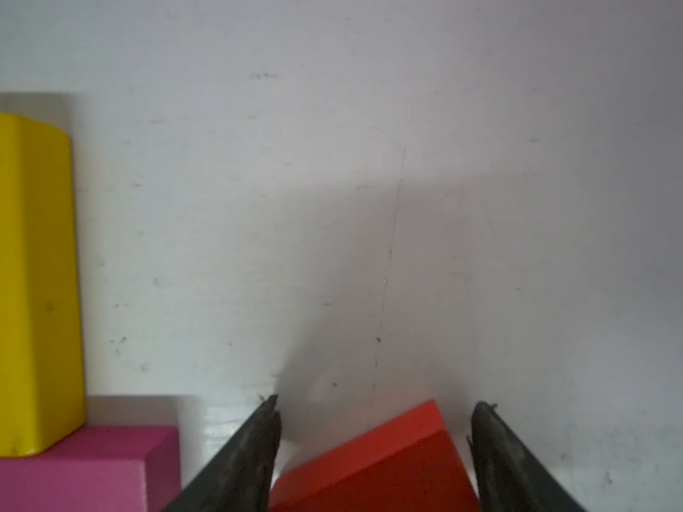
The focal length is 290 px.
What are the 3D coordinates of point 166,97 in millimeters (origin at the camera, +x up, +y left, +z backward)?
(46, 54, -94)

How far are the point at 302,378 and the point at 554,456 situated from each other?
0.092 metres

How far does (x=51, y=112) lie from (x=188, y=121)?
0.042 meters

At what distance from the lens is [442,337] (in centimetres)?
9.5

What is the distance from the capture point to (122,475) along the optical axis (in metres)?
0.090

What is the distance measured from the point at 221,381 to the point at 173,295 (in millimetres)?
31

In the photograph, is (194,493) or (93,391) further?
(93,391)

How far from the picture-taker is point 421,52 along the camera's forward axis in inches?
3.51

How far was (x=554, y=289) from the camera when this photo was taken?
0.091m

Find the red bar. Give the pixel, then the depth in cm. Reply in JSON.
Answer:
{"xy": [383, 460], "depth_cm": 8.1}

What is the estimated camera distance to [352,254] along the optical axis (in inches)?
3.73

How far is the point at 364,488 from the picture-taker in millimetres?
81

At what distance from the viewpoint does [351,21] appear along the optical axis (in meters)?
0.090

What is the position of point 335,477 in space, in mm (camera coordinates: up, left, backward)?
(-60, 1, -84)

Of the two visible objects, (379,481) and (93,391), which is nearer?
(379,481)

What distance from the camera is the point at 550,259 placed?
0.091 metres

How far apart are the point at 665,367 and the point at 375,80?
0.443ft
